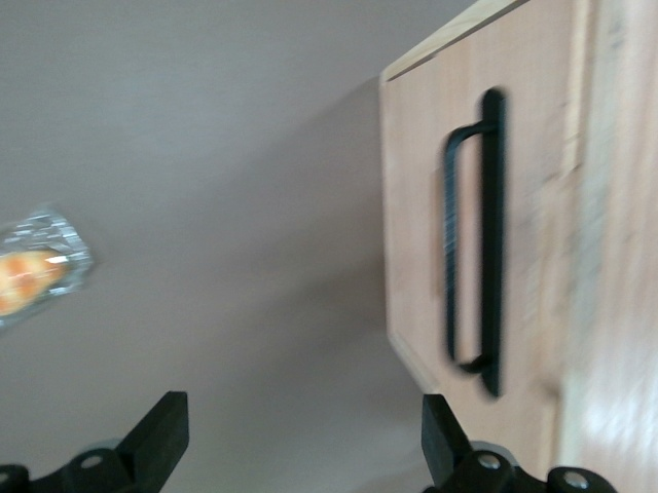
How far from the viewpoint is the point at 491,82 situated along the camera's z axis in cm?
22.9

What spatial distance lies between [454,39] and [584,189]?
0.16m

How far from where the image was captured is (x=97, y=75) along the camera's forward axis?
1.321 ft

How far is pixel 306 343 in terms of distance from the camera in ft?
1.69

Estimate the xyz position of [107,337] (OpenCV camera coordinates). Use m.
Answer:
(-0.263, 0.100, 0.464)

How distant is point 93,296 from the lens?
1.477 feet

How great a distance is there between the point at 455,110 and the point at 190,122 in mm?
286

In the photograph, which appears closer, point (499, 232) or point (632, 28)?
point (632, 28)

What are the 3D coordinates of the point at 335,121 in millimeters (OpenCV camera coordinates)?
(4, -150, 458)

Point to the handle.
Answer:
(475,241)

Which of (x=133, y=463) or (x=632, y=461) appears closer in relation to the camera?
(x=133, y=463)

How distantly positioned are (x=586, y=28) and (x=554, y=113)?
34 mm

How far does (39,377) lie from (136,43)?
0.39 meters

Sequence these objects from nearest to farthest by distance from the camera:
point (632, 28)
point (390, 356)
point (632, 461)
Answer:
point (632, 28) < point (632, 461) < point (390, 356)

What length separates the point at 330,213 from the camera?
482 millimetres

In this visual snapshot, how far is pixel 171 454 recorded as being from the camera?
0.13 m

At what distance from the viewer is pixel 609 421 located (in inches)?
7.68

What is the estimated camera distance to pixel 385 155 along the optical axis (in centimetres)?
47.3
